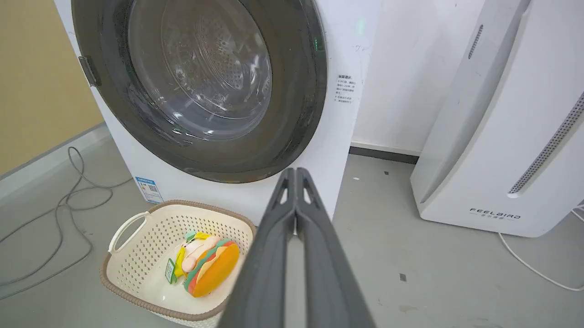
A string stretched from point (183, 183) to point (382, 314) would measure 615 millimetres.
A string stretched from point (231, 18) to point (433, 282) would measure 773 millimetres.
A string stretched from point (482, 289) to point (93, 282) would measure 1020 millimetres.
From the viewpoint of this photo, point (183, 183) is 638 millimetres away.
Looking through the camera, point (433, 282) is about 586 millimetres away.
